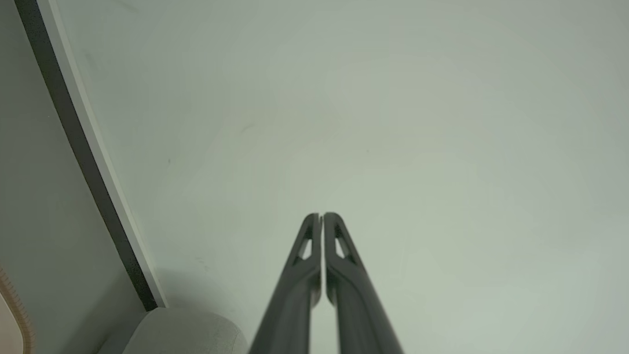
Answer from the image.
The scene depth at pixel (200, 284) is 0.771 metres.
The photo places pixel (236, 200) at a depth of 0.648 metres.
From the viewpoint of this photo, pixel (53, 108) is 0.544 metres away.
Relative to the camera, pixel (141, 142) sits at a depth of 0.586 metres.
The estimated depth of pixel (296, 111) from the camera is 0.558 metres.
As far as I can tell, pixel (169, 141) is 0.584 metres from the camera.
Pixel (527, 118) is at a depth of 0.556 metres.
